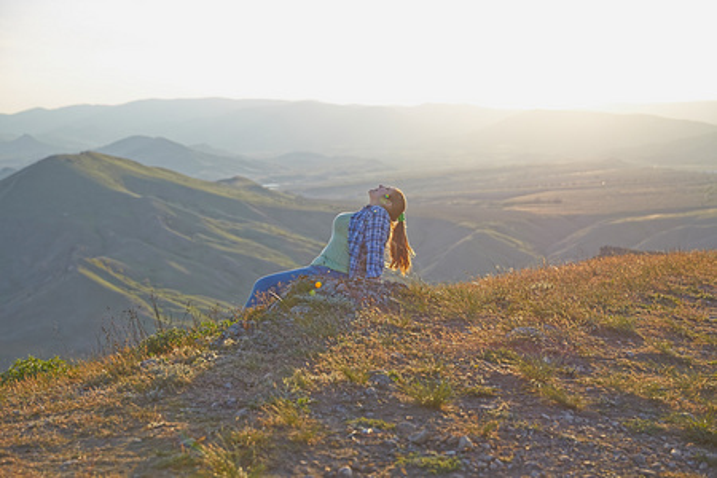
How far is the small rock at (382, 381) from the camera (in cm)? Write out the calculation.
Edge pixels: (368, 379), (392, 381)
Physical span ≈ 16.8 cm
Apparent span = √((392 - 368)² + (381 - 379)²) = 24 px
Focal length ≈ 630 px
Distance from the camera = focal length · physical span / apparent span = 630 · 16.8 / 24 = 441.0 cm
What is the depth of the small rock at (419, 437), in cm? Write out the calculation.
Edge pixels: (409, 440), (430, 433)
Physical span ≈ 13.0 cm
Apparent span = √((430 - 409)² + (440 - 433)²) = 22 px
Distance from the camera = focal length · physical span / apparent span = 630 · 13.0 / 22 = 372.3 cm
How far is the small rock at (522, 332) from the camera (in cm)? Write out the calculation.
Edge pixels: (507, 333), (543, 334)
Physical span ≈ 31.5 cm
Apparent span = √((543 - 507)² + (334 - 333)²) = 36 px
Distance from the camera = focal length · physical span / apparent span = 630 · 31.5 / 36 = 551.2 cm
